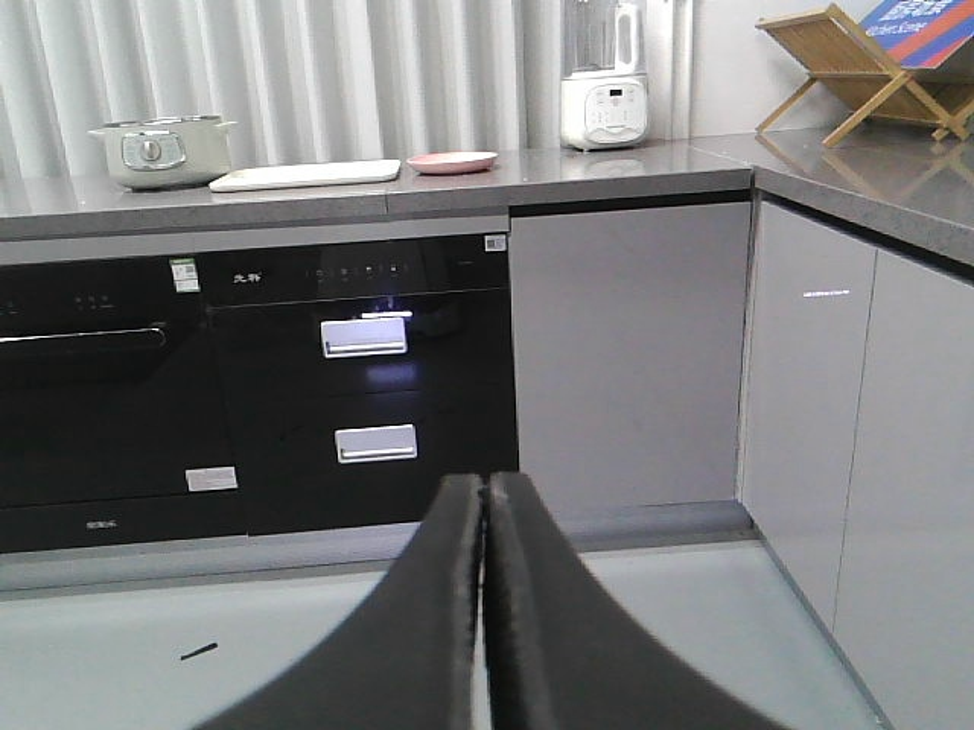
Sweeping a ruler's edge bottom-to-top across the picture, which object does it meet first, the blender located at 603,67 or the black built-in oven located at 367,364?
the black built-in oven

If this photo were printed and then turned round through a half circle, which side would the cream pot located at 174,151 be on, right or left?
right

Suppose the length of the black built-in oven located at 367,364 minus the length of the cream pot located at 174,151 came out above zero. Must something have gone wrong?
no

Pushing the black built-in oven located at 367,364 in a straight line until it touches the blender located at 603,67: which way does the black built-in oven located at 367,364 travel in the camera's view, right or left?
right

